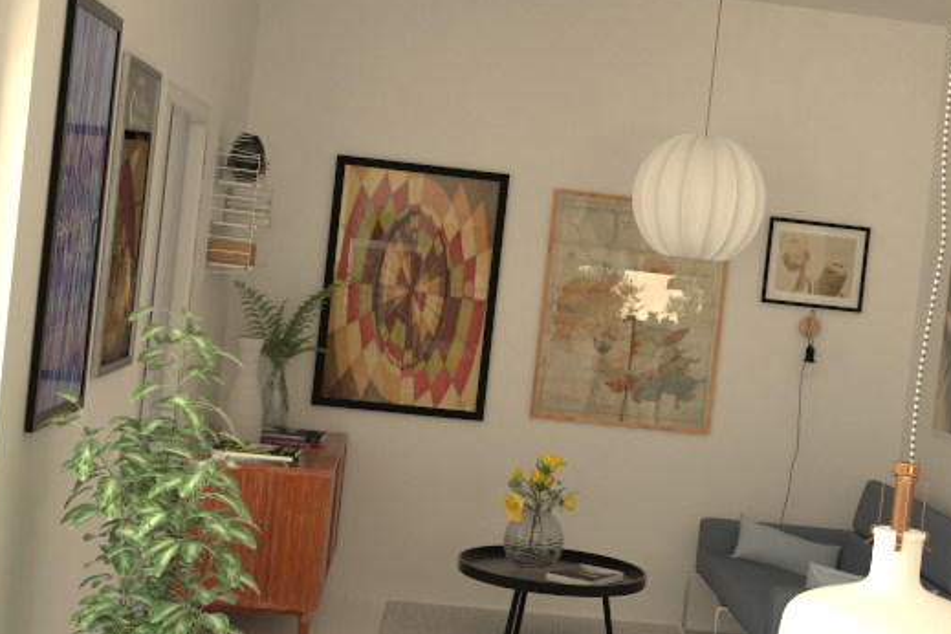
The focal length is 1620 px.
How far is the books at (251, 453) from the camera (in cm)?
620.8
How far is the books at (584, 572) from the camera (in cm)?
647.7
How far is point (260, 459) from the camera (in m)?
6.199
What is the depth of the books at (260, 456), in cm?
620.7
